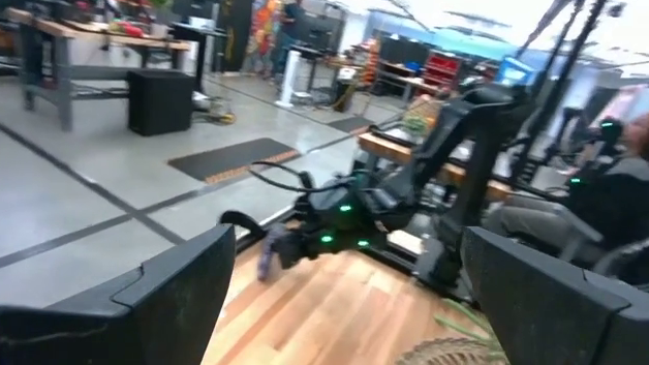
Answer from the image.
### depth from camera for the spot at (353,265)
(a) 0.36 m
(b) 0.72 m
(b)

### Check which of the spot at (343,97) and the spot at (140,137) is farther from the camera.
(a) the spot at (343,97)
(b) the spot at (140,137)
(a)

### What depth would a depth sensor at the camera report for the spot at (363,92)?
(a) 8.02 m
(b) 5.66 m
(c) 4.00 m
(b)

### How much extra depth does the spot at (440,17) have over the spot at (209,146)?
(a) 1.49 m
(b) 0.33 m
(c) 0.54 m
(d) 0.90 m
(a)

